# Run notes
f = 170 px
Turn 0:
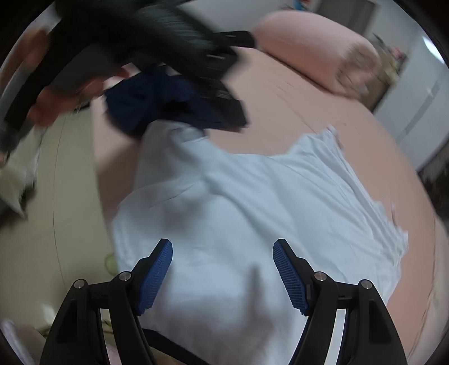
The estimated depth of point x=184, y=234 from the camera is 15.9 cm.
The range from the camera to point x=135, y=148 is 23.0 cm.
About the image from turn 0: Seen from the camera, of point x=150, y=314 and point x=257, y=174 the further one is point x=257, y=174.
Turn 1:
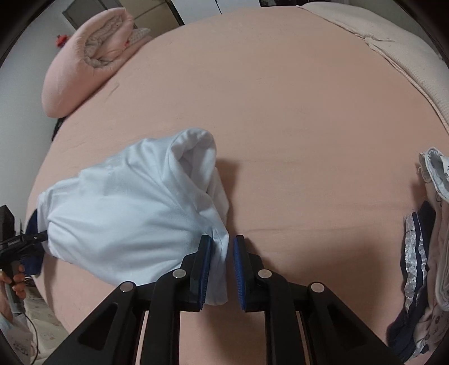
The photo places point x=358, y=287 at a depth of 9.5 cm.
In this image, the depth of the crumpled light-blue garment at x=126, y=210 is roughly 12.0 cm.
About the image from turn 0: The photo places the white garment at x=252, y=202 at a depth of 19.0 cm.
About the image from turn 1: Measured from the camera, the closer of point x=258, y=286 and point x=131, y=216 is point x=258, y=286.
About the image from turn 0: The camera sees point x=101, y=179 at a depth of 19.6 cm.
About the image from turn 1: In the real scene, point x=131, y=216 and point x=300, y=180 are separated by 14.3 cm, point to point.
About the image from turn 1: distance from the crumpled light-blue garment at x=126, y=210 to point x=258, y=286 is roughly 10.8 cm
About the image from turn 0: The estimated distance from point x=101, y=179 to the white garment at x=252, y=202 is 20.4 cm.
